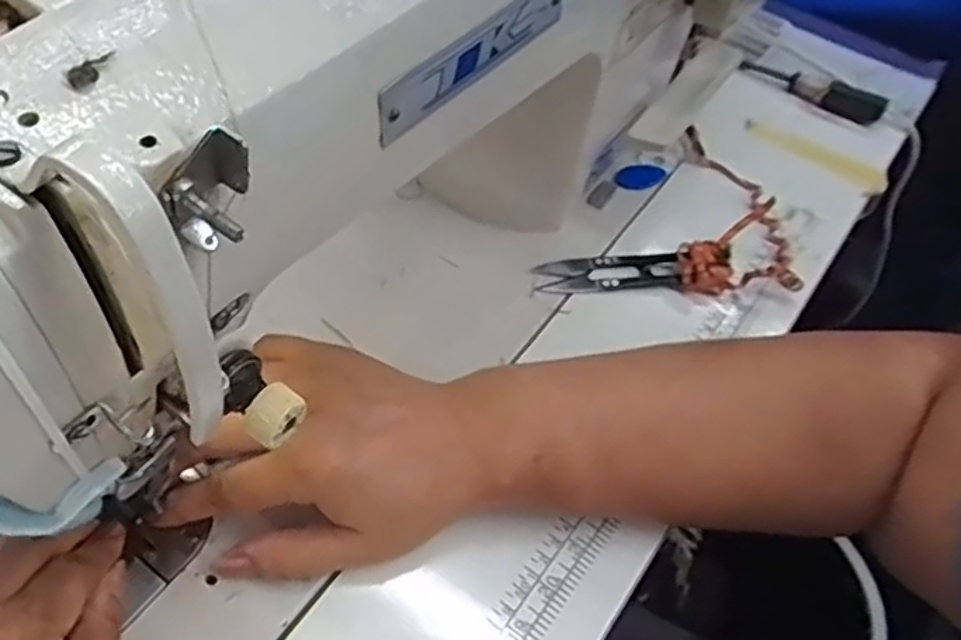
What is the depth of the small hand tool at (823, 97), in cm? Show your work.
Edges: (742, 62), (882, 115)
Physical size across the line of sight ~ 10.5 cm
Size in pixels = sqrt((882 - 742)**2 + (115 - 62)**2) = 150 px
Focal length ~ 810 px
Depth = focal length * physical size / size in pixels = 810 * 10.5 / 150 = 56.7 cm
